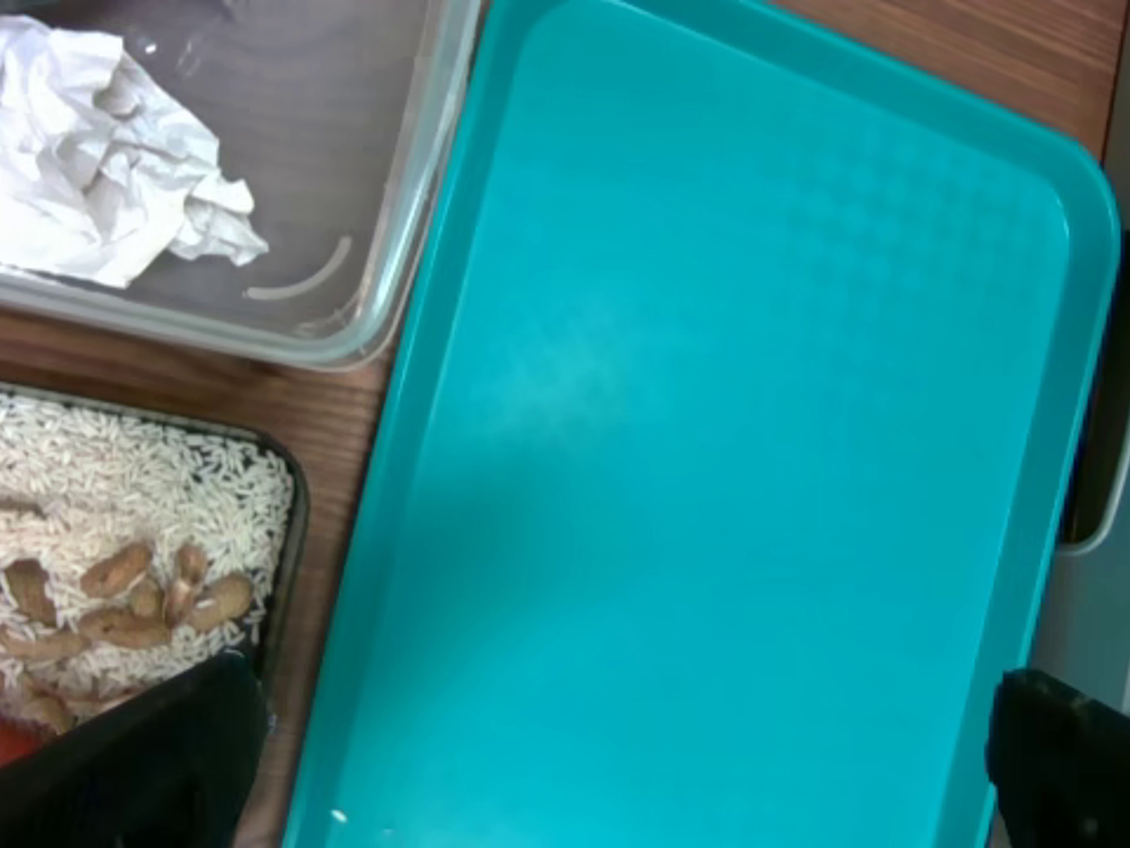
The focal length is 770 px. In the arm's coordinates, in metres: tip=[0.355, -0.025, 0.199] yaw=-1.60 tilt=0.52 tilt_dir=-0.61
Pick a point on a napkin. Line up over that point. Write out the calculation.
Napkin: pixel (57, 166)
Going straight down, the gripper lands at: (465, 499)
Gap right in the picture ≈ -0.117 m
Gap up in the picture ≈ 0.101 m
Picture right, in the arm's axes = (cos(yaw), sin(yaw)) = (cos(-1.60), sin(-1.60)) = (-0.029, -1.000)
Picture up, in the arm's axes = (-sin(yaw), cos(yaw)) = (1.000, -0.029)
Move = gap right × picture right + gap up × picture up = -0.117 × (-0.029, -1.000) + 0.101 × (1.000, -0.029) = (0.104, 0.114) m
New position = tip + move = (0.355, -0.025) + (0.104, 0.114) = (0.459, 0.089) m
Length of the move = √(0.104² + 0.114²) = 0.154 m
Already lined up (within 0.02 m)? 0.154 ≥ 0.02, so no
